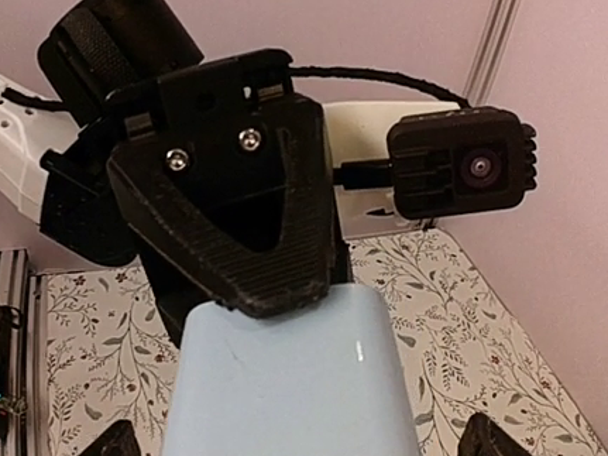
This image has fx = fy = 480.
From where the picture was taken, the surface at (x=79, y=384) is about 532 mm away.
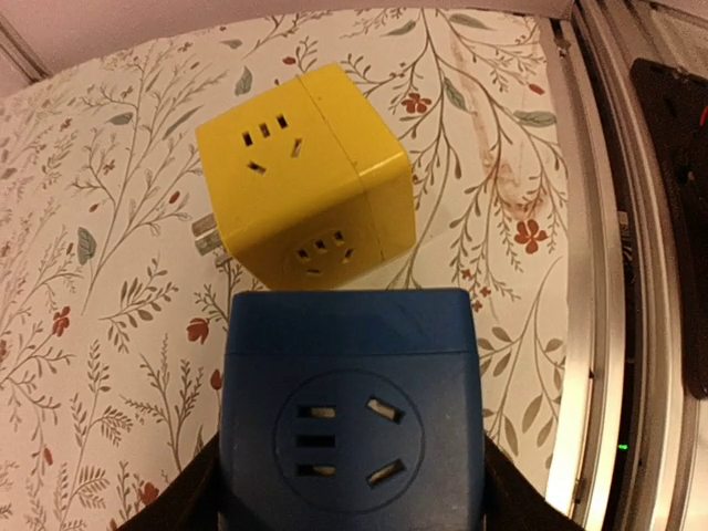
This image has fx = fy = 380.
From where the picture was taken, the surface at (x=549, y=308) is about 133 mm away.
